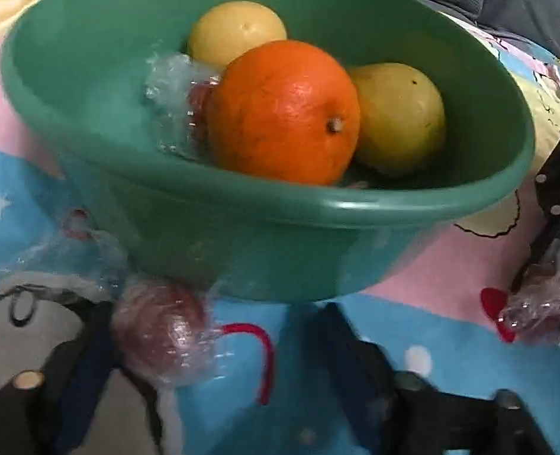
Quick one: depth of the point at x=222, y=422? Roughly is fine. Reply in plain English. The z-distance from the camera to the point at x=222, y=422 is 10 centimetres.
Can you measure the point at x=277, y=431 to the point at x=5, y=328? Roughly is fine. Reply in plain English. Measured point to point, the point at x=277, y=431 and the point at x=5, y=328 are 10 centimetres apart.
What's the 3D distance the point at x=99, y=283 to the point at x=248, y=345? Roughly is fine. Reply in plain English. Measured in 3D, the distance from the point at x=99, y=283 to the point at x=248, y=345 is 6 centimetres.
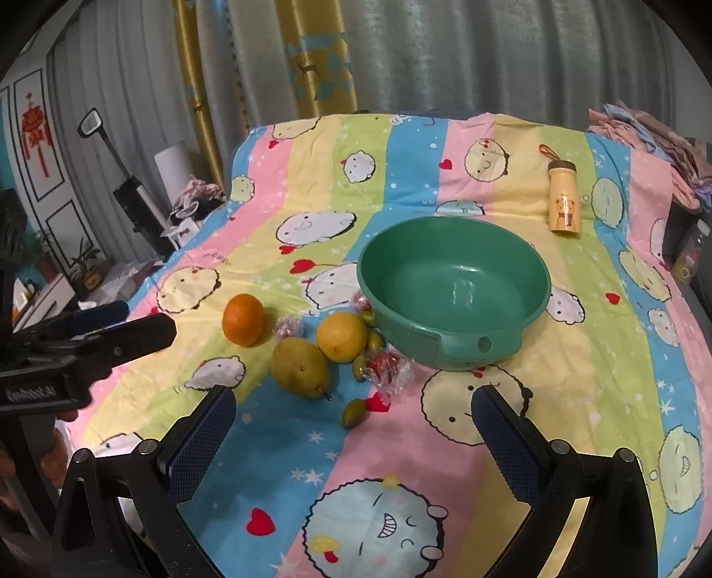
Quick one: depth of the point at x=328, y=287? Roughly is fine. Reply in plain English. The z-distance from the camera to the point at x=328, y=287 is 39 centimetres.
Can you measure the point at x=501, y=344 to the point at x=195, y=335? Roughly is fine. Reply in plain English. Measured point to point, the point at x=501, y=344 and the point at x=195, y=335 are 38 centimetres apart.
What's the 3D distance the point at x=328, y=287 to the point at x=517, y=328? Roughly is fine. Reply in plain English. Measured in 3D, the distance from the point at x=328, y=287 to the point at x=517, y=328 is 26 centimetres.
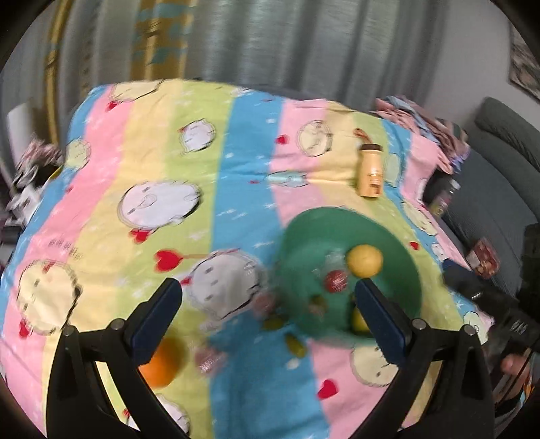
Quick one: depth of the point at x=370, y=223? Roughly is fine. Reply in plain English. The z-distance from the camera to the point at x=370, y=223 is 30 centimetres.
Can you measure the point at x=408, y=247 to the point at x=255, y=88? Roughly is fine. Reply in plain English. Measured point to point, the point at x=408, y=247 and the point at x=255, y=88 are 54 centimetres apart.
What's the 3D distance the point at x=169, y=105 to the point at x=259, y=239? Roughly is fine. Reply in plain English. Measured in 3D, the distance from the point at x=169, y=105 to the point at x=259, y=239 is 36 centimetres.
